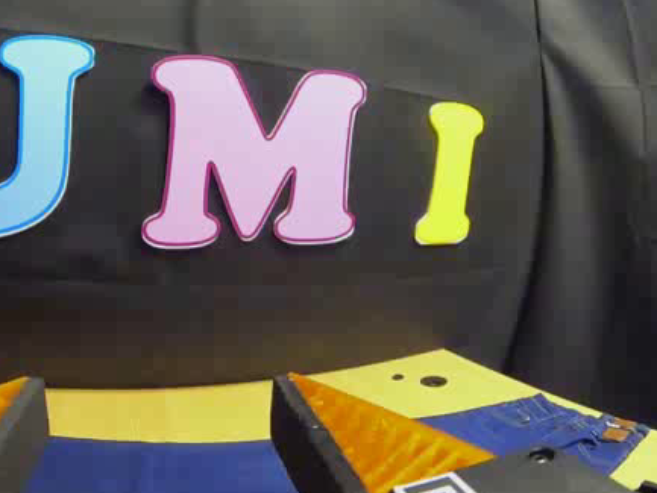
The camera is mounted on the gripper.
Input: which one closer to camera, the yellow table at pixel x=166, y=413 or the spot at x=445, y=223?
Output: The yellow table at pixel x=166, y=413
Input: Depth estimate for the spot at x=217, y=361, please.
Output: Approximately 80.2 cm
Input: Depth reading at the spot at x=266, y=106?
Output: Approximately 69.8 cm
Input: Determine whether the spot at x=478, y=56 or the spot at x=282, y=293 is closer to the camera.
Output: The spot at x=282, y=293
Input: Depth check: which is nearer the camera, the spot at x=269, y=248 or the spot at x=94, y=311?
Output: The spot at x=94, y=311
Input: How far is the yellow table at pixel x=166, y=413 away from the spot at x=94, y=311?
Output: Approximately 22.4 cm
